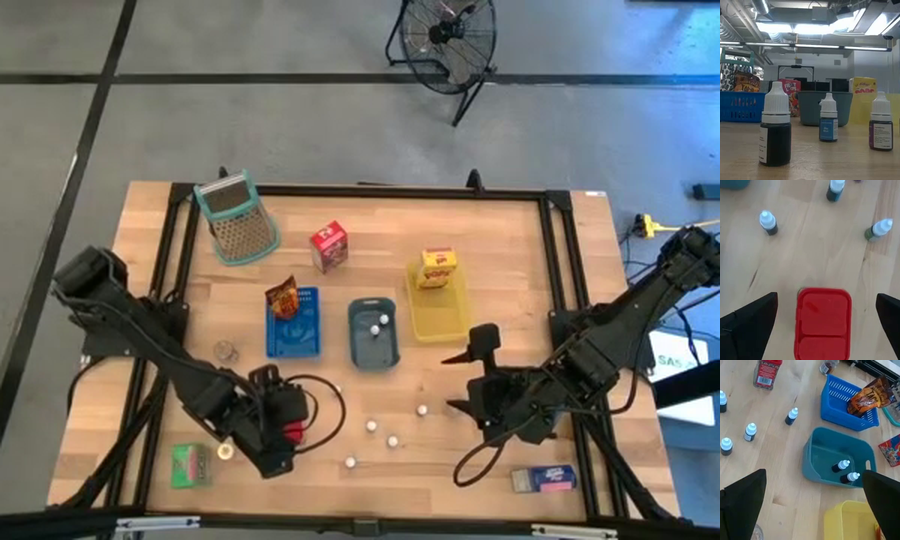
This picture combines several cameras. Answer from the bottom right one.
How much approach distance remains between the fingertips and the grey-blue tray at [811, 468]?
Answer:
15.7 centimeters
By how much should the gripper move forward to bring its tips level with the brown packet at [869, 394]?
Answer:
34.6 centimeters
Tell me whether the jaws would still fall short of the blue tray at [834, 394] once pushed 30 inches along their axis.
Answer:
nope
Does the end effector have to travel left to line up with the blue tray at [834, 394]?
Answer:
nope
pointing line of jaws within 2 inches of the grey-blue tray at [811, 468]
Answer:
nope
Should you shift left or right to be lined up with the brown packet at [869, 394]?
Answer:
right
